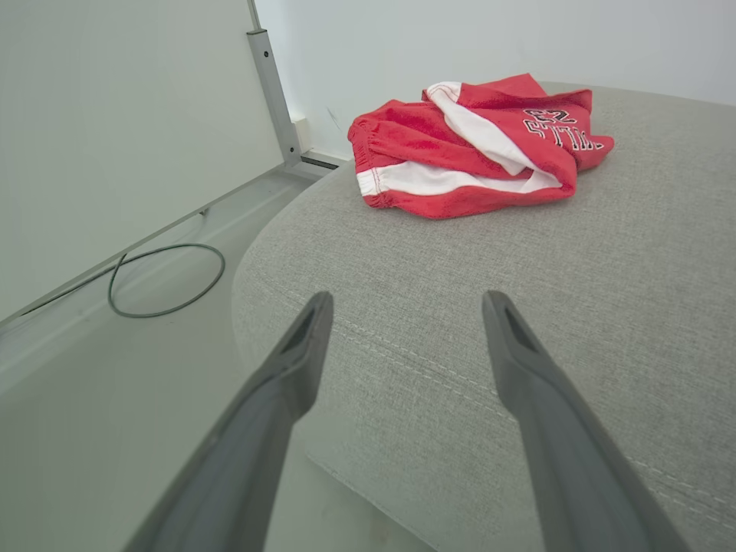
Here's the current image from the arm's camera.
By what amount is point x=98, y=443 deeper than point x=351, y=431?
A. 17.3 centimeters
B. 31.1 centimeters
-> B
What's the z-distance of point x=113, y=271 from the camera?
A. 83.4 centimeters
B. 43.7 centimeters
C. 303.3 centimeters
D. 159.0 centimeters
-> A
I want to know how far point x=284, y=292 is from the camera.
A. 15.8 centimeters
B. 49.4 centimeters
C. 27.9 centimeters
-> C
how far apart point x=284, y=292 and point x=351, y=431
A. 6.5 centimeters
B. 3.8 centimeters
C. 2.2 centimeters
D. 11.1 centimeters
-> D
Depth reading at point x=144, y=168?
A. 37.1 centimeters
B. 76.4 centimeters
-> B
